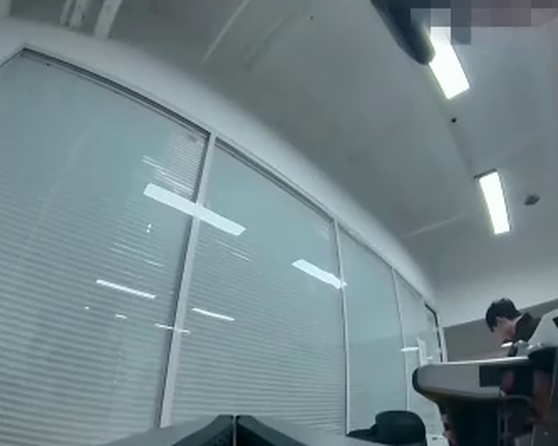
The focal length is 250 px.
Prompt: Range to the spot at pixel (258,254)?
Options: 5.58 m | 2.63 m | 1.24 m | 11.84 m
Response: 1.24 m

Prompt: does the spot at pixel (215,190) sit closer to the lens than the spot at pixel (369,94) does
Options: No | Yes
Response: Yes

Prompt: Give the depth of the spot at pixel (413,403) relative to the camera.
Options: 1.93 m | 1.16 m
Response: 1.93 m

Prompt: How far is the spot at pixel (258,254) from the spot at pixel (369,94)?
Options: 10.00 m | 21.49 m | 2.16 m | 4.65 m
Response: 2.16 m

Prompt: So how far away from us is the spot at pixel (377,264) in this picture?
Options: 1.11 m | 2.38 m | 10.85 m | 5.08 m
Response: 2.38 m

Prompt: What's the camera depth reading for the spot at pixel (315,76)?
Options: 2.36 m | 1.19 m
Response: 2.36 m

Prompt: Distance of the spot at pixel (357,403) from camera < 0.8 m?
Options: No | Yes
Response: No

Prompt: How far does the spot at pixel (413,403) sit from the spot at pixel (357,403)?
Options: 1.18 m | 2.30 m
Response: 1.18 m

